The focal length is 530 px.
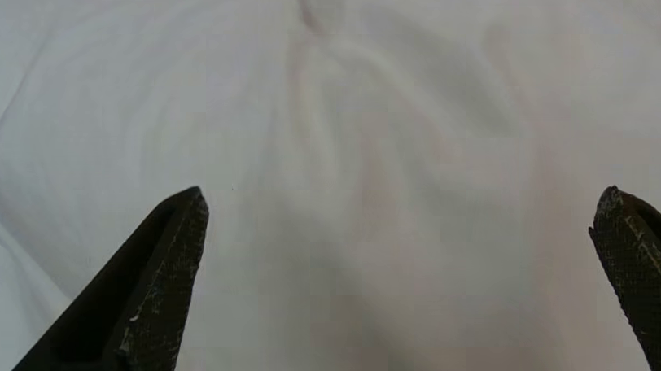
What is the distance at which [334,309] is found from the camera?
28.6 centimetres

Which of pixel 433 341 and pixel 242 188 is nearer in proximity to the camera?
pixel 433 341

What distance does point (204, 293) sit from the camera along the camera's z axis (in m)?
0.304

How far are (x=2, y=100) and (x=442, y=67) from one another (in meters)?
0.294

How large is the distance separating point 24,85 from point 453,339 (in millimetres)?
320

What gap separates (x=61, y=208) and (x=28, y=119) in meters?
0.068

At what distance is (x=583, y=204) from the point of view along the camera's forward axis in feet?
0.810

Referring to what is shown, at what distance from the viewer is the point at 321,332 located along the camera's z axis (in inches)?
11.13

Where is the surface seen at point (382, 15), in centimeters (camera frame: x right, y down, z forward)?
(3.9, -12.5, 39.5)

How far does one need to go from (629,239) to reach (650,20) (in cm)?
27.5

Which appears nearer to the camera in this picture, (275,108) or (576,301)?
(576,301)

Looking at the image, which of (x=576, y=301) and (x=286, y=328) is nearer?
(x=576, y=301)

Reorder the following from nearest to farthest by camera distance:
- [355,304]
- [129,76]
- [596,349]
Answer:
[596,349]
[355,304]
[129,76]

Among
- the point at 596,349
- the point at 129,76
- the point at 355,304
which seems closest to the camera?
the point at 596,349

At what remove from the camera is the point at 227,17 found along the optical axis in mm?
388

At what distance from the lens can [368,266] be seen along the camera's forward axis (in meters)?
0.295

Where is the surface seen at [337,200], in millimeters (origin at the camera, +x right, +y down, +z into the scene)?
(5, 9, 316)

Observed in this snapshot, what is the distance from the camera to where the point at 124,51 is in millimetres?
373

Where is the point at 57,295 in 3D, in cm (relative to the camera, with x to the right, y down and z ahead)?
(-16.6, 6.8, 32.6)

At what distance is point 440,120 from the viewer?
34.7 cm

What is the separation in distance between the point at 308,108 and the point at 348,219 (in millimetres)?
83

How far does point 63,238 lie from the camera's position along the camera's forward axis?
331mm

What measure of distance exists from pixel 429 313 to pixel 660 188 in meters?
0.129
